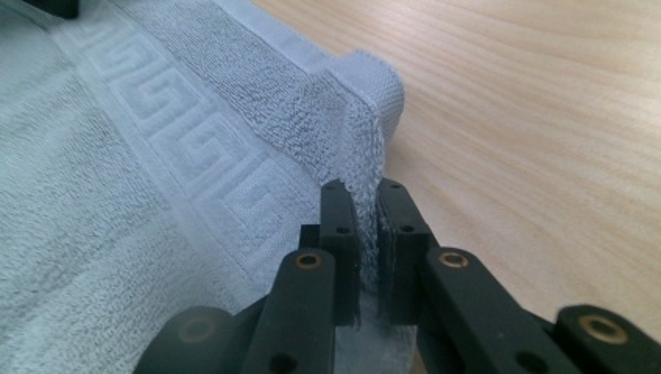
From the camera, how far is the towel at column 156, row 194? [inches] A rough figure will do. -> 6 in
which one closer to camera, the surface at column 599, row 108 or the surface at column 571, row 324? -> The surface at column 571, row 324
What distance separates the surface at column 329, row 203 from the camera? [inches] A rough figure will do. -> 4 in
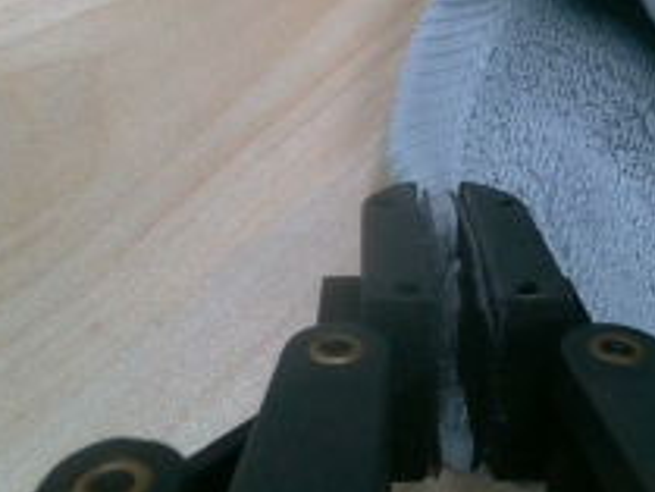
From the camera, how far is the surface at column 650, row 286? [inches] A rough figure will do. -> 5 in
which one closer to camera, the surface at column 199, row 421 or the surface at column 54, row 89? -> The surface at column 199, row 421
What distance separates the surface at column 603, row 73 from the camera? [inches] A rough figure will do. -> 6 in
